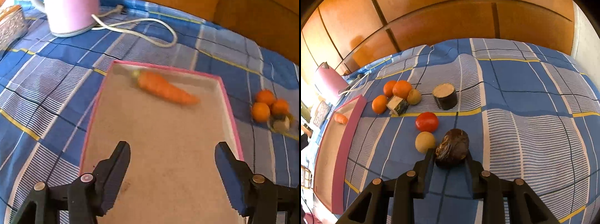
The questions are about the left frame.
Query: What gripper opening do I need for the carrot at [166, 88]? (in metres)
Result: 0.03 m
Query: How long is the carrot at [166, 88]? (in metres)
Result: 0.11 m
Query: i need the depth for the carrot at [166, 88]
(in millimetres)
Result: 264 mm
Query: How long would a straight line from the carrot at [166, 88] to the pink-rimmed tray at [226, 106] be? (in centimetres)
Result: 10 cm
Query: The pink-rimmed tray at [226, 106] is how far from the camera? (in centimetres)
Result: 26 cm
